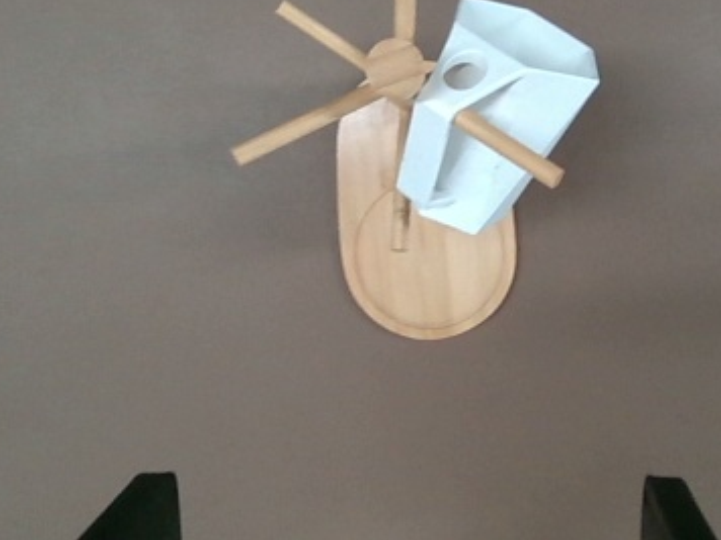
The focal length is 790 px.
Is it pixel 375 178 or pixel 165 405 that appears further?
pixel 165 405

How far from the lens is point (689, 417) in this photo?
628 mm

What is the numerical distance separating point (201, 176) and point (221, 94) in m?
0.067

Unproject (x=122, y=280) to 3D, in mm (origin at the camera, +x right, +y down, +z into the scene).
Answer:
(-189, 7, 659)

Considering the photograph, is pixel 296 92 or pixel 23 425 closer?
pixel 296 92

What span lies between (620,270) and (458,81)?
31.7 cm

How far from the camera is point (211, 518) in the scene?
683 millimetres

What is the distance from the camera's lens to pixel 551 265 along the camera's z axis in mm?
620

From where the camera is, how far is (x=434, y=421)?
0.651 m

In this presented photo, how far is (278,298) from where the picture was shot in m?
0.648

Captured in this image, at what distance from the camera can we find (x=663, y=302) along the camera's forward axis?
615 mm

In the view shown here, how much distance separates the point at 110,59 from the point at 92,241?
0.145 meters

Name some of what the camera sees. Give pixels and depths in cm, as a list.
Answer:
- rack [424, 286]: 62.4 cm
- cup [499, 120]: 36.4 cm

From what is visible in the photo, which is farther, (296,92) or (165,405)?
(165,405)

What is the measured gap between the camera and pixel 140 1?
622 mm

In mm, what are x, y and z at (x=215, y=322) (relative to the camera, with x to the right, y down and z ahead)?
(-115, 42, 657)

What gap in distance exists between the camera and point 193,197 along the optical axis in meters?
0.642

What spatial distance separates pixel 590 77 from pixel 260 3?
33.5 cm
